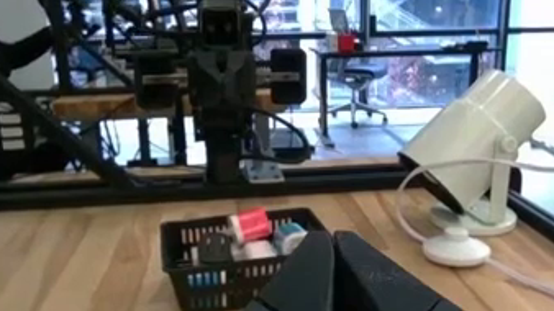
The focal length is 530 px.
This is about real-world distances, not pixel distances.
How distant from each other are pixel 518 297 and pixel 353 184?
1.095 ft

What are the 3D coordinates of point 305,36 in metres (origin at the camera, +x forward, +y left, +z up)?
(4.261, -0.228, 0.940)

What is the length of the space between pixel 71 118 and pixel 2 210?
3.380 feet

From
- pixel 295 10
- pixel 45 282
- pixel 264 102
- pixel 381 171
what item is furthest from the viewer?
pixel 295 10

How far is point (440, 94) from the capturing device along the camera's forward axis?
4.402 m

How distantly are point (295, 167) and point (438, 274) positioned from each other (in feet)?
1.133

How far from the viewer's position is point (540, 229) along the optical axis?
0.617m

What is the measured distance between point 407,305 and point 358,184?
720 millimetres

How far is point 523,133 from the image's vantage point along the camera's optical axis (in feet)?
1.973

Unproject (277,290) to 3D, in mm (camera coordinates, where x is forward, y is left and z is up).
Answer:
(77, 0, -20)

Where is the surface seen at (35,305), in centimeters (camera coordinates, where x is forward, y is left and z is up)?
(49.3, 22.3, -13.9)

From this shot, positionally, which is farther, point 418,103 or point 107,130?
point 418,103

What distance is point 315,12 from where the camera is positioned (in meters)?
4.236

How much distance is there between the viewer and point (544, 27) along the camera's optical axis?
4272mm

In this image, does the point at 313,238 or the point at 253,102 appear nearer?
the point at 313,238

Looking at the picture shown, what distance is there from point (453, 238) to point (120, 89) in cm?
145.5

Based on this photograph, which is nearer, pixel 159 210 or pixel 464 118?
pixel 464 118

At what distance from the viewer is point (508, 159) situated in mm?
587

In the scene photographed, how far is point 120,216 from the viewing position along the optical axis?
0.709m

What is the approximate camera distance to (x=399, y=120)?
14.220 ft

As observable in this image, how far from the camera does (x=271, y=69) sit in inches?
23.79

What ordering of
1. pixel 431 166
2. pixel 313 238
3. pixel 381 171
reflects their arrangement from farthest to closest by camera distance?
1. pixel 381 171
2. pixel 431 166
3. pixel 313 238

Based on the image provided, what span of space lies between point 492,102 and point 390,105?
12.702ft
